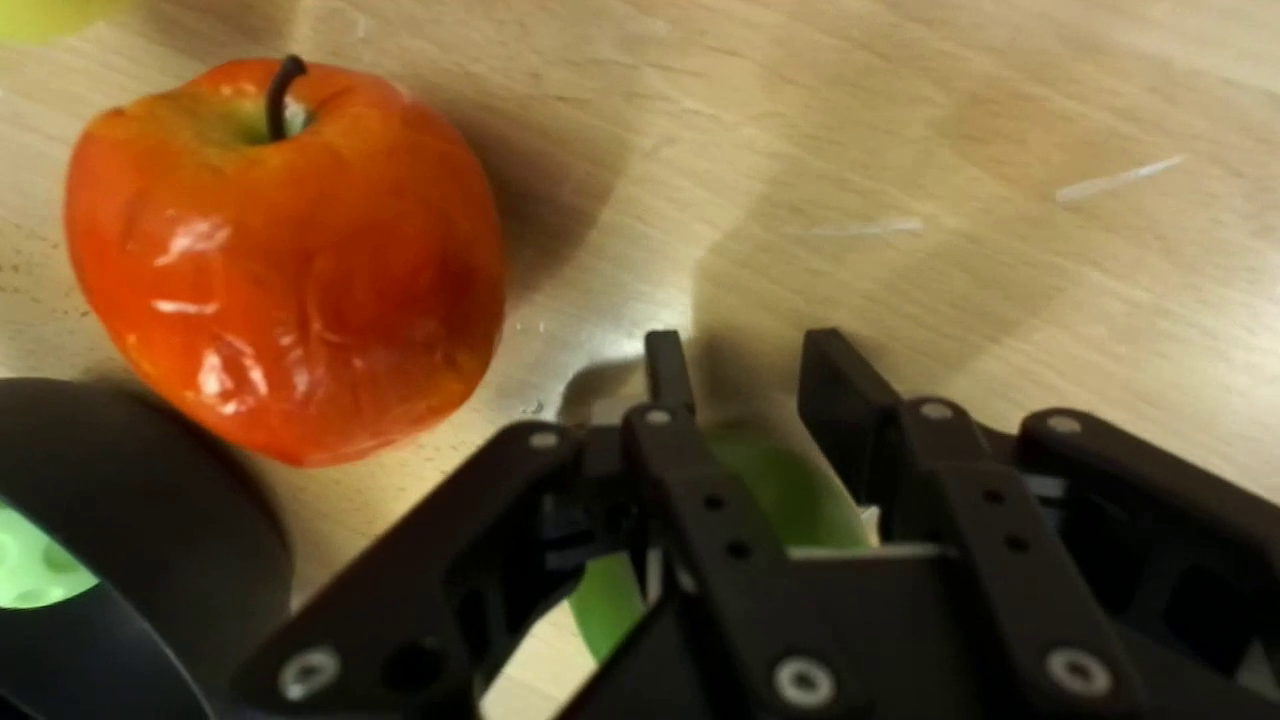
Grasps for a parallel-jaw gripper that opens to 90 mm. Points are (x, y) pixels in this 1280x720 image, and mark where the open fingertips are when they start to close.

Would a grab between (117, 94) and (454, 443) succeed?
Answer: Yes

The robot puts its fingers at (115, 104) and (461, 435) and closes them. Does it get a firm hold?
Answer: Yes

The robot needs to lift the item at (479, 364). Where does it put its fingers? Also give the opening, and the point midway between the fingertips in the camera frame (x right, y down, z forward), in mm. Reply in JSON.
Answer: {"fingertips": [[128, 72], [454, 445]], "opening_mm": 90, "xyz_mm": [-67, -15, 142]}

